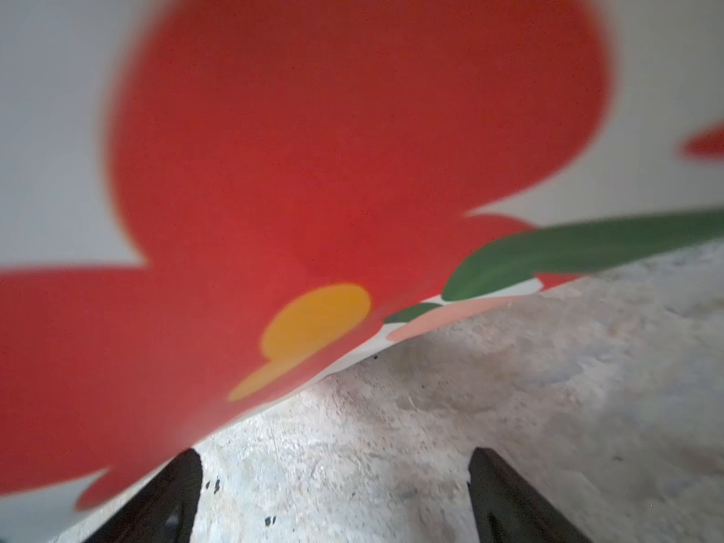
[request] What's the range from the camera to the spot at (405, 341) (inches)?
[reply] The depth is 5.9 inches.
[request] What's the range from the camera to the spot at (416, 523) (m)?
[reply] 0.113 meters, roughly.
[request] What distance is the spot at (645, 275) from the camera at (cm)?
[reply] The spot at (645, 275) sits about 12.0 centimeters away.
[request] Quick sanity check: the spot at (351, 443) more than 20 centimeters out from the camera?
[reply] Nope.
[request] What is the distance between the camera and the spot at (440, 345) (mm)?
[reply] I'd estimate 142 millimeters.
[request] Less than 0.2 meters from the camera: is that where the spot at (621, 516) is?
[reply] Yep.
